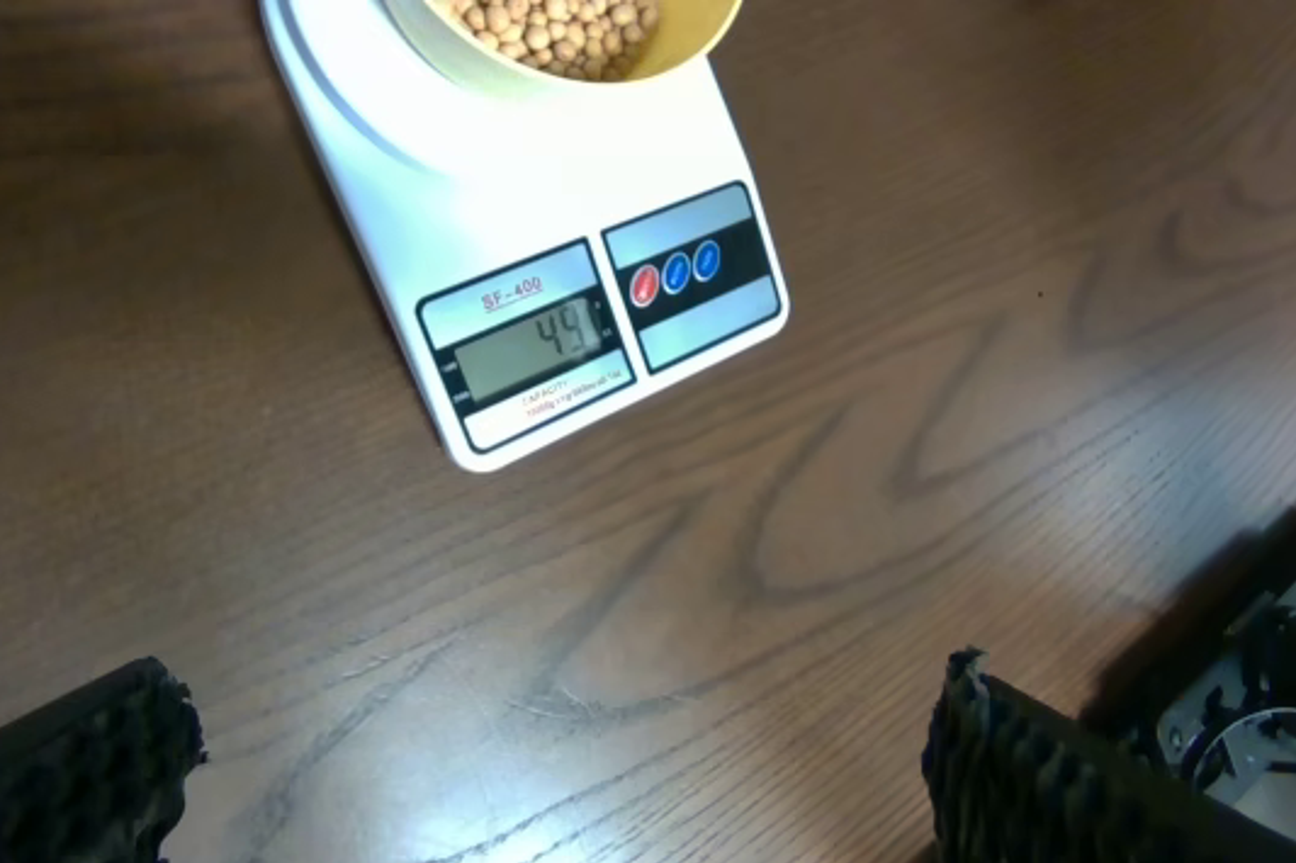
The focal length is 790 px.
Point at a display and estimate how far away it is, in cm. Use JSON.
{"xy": [548, 341], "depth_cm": 27.7}
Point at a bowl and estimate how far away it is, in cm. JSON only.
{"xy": [699, 37], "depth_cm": 23.4}
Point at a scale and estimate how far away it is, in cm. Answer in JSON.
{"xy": [558, 227], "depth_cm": 27.4}
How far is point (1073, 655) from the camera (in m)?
0.39
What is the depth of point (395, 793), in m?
0.27
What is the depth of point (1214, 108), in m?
0.46
